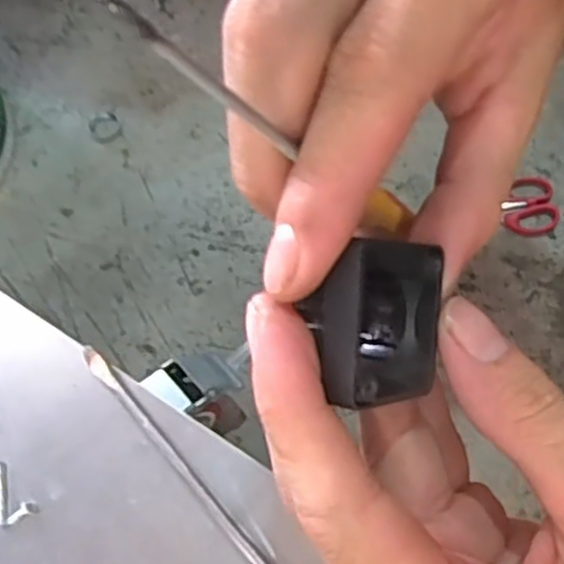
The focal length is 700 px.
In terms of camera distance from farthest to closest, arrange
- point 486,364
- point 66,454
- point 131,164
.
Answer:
point 131,164
point 66,454
point 486,364

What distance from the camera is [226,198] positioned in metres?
0.74

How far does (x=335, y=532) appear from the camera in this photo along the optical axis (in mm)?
134

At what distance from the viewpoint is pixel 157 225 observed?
74.0 cm

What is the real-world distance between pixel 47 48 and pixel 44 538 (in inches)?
28.37

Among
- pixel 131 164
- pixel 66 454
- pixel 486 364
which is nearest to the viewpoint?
pixel 486 364

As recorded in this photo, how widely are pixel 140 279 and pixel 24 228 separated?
0.438 feet

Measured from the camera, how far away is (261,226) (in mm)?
725

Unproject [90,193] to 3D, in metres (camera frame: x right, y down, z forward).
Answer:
(-0.183, -0.083, 0.773)

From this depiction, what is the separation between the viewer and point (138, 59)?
83.3 cm

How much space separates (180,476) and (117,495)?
0.02 meters

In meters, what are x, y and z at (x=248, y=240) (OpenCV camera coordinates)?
(-0.027, -0.037, 0.717)

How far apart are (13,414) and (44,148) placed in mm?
575

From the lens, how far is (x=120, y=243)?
2.429ft

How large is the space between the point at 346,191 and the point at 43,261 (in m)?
0.65

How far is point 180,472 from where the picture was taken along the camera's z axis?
0.26m

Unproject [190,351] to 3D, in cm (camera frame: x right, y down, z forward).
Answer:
(-7.9, 6.8, 67.8)

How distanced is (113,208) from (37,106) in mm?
160

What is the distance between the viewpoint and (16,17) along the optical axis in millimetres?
902

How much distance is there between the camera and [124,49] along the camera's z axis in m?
0.84

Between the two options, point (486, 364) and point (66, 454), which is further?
point (66, 454)
